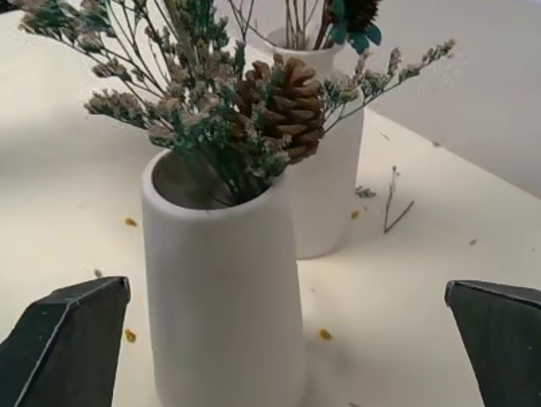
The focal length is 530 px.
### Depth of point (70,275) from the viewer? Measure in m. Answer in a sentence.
The estimated depth of point (70,275) from the camera is 0.36m.

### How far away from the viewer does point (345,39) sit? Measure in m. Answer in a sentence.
Relative to the camera, point (345,39) sits at a depth of 0.31m.

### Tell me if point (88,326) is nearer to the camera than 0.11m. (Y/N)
Y.

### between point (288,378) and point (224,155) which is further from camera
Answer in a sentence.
Measured from the camera, the farther of point (288,378) and point (224,155) is point (288,378).

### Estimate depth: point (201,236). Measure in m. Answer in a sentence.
Point (201,236) sits 0.20m from the camera.

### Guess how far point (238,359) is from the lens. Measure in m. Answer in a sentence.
The depth of point (238,359) is 0.23m.

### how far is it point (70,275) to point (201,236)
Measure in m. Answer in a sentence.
A string stretched from point (70,275) to point (201,236) would measure 0.20m.

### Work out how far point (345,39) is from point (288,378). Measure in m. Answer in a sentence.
In the real scene, point (345,39) and point (288,378) are separated by 0.19m, point to point.

